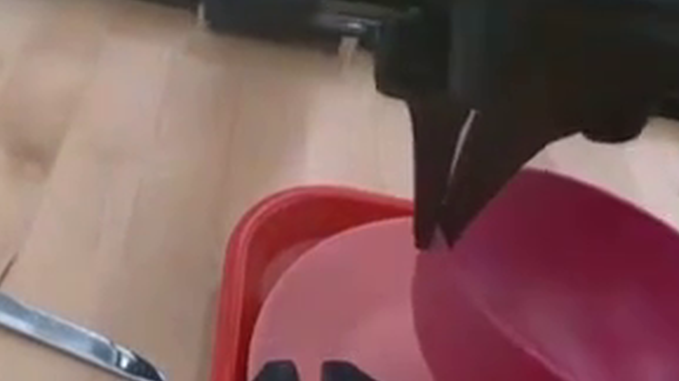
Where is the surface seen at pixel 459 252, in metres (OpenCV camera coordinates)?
(0.051, 0.028, 0.338)

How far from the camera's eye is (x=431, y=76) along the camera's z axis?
0.797ft

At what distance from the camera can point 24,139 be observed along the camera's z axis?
41.6 cm

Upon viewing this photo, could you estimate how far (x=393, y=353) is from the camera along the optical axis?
1.201ft

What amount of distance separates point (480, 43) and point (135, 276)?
8.64 inches

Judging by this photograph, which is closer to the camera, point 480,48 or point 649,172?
point 480,48

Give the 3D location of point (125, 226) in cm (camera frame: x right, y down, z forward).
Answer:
(-11.1, 1.9, 38.7)

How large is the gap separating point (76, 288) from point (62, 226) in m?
0.04

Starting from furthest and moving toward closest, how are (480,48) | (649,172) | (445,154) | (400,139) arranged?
1. (649,172)
2. (400,139)
3. (445,154)
4. (480,48)

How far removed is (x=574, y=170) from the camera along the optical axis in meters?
0.55

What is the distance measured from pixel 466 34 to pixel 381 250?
0.20 metres

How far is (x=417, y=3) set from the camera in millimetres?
238

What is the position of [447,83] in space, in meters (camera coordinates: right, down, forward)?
(0.031, -0.031, 0.241)

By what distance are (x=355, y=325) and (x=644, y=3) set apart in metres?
0.22

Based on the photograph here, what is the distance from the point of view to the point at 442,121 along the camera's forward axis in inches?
10.28

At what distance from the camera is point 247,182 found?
0.44 metres

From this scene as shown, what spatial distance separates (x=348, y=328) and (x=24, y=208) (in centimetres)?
17.5

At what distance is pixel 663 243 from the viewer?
14.10 inches

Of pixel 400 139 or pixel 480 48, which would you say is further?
pixel 400 139

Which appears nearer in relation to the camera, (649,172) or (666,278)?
(666,278)

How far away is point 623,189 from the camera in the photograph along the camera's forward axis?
0.55 metres

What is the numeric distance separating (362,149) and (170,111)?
0.12 metres

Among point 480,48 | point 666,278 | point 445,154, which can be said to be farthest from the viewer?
point 666,278
